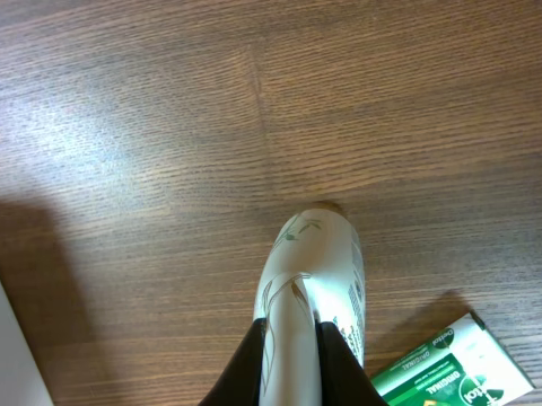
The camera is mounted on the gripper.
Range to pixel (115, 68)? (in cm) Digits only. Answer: 25.2
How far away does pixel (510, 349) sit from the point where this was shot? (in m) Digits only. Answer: 0.234
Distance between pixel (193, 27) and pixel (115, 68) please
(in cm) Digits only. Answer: 6.0
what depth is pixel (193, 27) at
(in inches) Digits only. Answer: 9.3
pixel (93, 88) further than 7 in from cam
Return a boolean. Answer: True
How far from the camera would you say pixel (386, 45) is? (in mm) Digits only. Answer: 215
